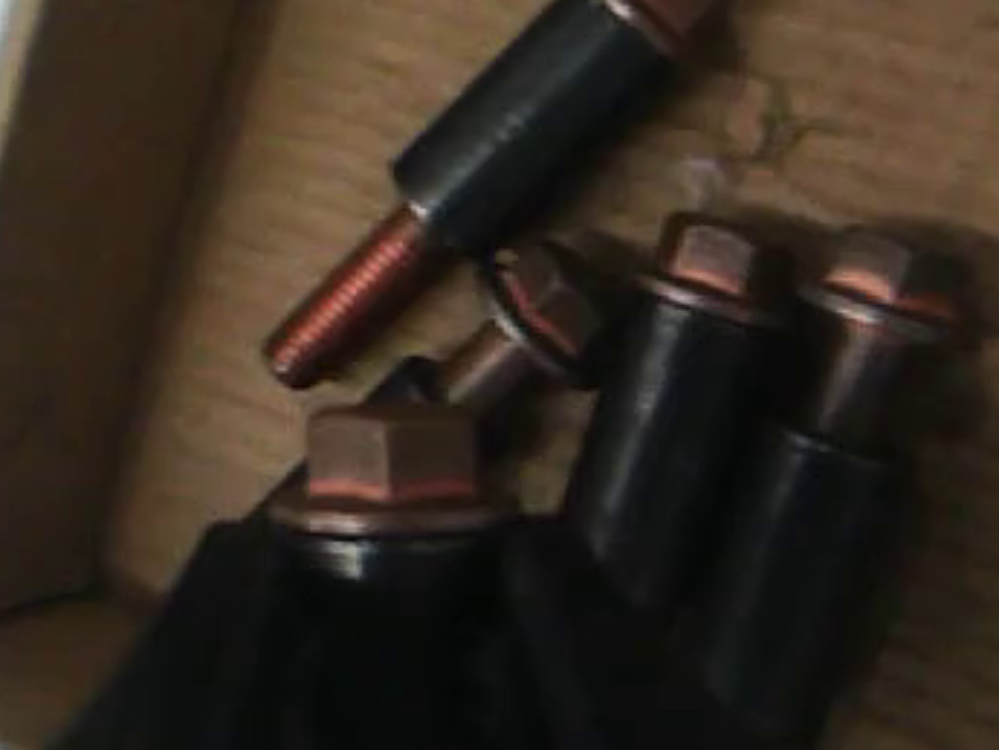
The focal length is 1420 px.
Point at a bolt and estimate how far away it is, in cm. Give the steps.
Pixel: (600, 44)
Edges: (434, 121), (531, 208)
Size in pixels = √((531 - 434)² + (208 - 121)²) = 130 px
True size ≈ 1.6 cm
Depth = focal length · true size / size in pixels = 1420 · 1.6 / 130 = 17.5 cm
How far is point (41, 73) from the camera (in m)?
0.17
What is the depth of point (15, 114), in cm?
17.1
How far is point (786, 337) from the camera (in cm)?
15.6
